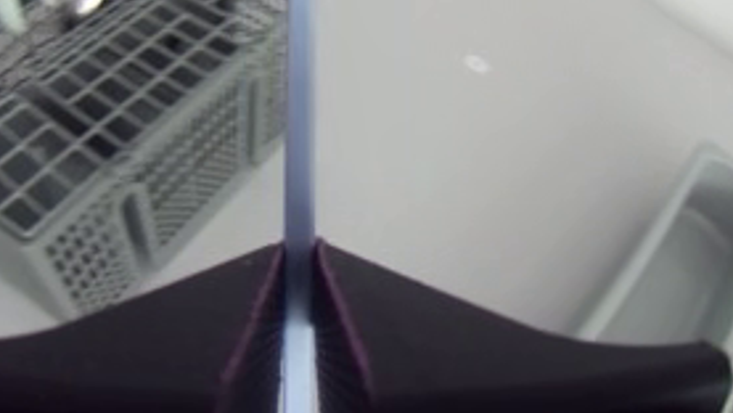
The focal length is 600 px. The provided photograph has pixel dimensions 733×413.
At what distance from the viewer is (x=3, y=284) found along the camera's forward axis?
31.7cm

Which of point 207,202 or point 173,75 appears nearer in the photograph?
point 173,75

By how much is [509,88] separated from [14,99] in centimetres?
37.6

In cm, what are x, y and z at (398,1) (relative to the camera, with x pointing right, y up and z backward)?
(3.1, 18.7, -53.0)

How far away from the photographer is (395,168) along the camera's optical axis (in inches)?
16.47

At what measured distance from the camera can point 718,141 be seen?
49.5cm

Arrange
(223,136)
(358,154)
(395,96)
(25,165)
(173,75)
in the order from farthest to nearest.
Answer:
(395,96) > (358,154) > (223,136) > (173,75) > (25,165)

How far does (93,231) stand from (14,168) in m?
0.047

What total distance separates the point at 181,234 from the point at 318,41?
21.9cm

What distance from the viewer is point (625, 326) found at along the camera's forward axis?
14.62 inches

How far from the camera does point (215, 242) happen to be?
0.362 metres

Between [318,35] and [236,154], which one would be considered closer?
[236,154]

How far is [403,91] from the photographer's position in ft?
1.523

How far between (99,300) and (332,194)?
16.7cm

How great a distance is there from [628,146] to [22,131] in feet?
1.445

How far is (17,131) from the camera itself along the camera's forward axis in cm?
24.4

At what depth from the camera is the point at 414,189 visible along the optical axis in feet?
1.349

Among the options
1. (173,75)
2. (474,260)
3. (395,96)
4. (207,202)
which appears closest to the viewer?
(173,75)

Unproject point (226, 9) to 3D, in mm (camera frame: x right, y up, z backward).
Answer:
(-78, 109, -316)

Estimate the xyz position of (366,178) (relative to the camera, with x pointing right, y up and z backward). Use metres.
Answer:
(0.000, 0.019, -0.409)

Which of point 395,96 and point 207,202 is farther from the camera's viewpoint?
point 395,96

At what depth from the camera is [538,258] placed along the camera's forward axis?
1.296 feet

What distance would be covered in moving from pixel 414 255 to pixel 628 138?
0.228 m
